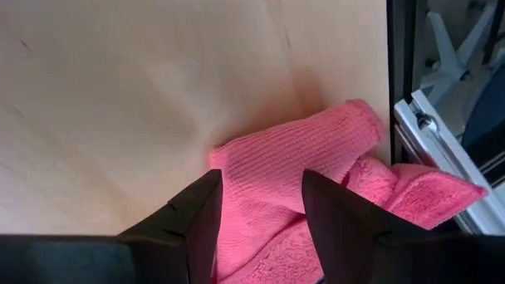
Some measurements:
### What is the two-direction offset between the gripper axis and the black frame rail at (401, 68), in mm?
right: 75 mm, up: 41 mm

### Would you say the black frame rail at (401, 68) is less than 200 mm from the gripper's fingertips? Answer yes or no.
yes

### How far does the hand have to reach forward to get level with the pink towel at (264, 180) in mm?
7 mm

